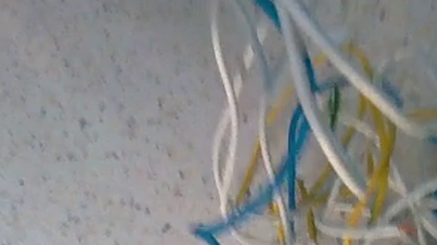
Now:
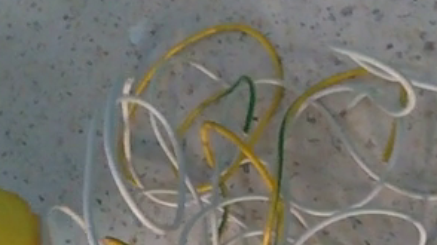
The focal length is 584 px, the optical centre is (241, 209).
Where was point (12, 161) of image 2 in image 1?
[160, 131]
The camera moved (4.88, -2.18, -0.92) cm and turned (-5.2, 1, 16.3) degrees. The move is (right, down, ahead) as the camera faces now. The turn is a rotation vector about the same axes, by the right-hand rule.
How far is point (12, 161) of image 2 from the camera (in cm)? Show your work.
Same point in image 1: (160, 131)
Lens distortion: small
Without the rotation = (160, 131) rotated by (5.2, -1, -16.3) degrees = (122, 105)
Parallax in x = 122 − 12 = 110 px
Pixels from centre = 122 − 241 = -119 px
Depth = (focal length × move right − pixels from centre × move ahead) / parallax = (584 × 4.88 − (-119) × (-0.92)) / 110 = (2849.92 − 109.48) / 110 = 2740.44 / 110 = 24.9 cm
